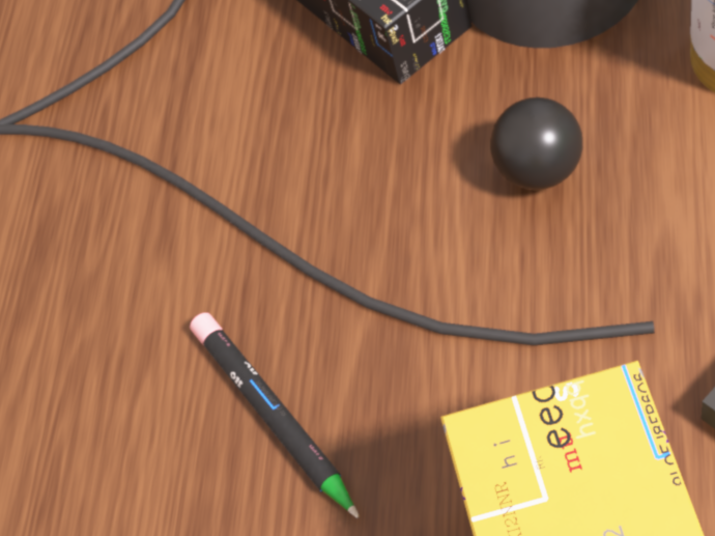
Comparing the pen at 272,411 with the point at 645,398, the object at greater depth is the pen at 272,411.
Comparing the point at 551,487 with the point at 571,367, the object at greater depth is the point at 571,367.
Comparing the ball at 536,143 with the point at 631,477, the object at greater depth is the ball at 536,143.
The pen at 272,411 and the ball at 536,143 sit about 5.8 in from each other.
